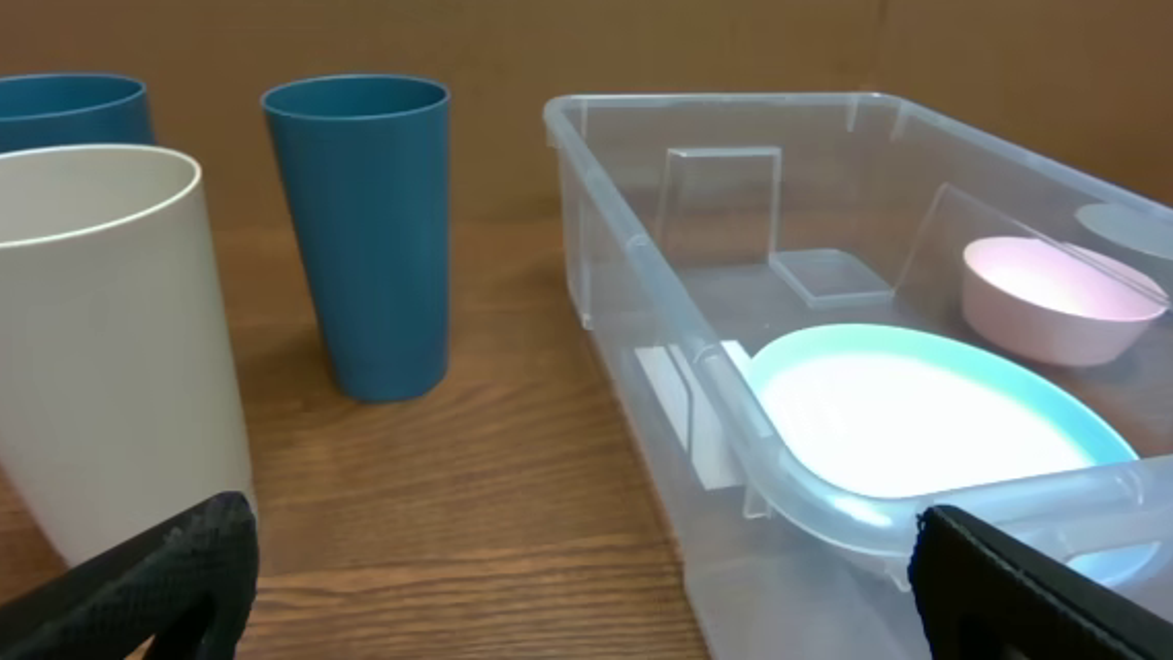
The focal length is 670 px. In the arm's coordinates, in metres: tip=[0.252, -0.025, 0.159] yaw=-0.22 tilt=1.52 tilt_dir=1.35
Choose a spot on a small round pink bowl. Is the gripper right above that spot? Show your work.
Small round pink bowl: pixel (1052, 308)
Going straight down, the gripper lands: below the picture
Error right in the picture ≈ 0.259 m
Error up in the picture ≈ 0.247 m
Picture right, in the arm's axes = (cos(yaw), sin(yaw)) = (cos(-0.22), sin(-0.22)) = (0.976, -0.218)
Picture up, in the arm's axes = (-sin(yaw), cos(yaw)) = (0.218, 0.976)
Move = error right × picture right + error up × picture up = 0.259 × (0.976, -0.218) + 0.247 × (0.218, 0.976) = (0.307, 0.185) m
Target = tip + move = (0.252, -0.025) + (0.307, 0.185) = (0.559, 0.160) m
Distance to move = √(0.307² + 0.185²) = 0.358 m
Lined up (within 0.02 m)? 0.358 ≥ 0.02, so no
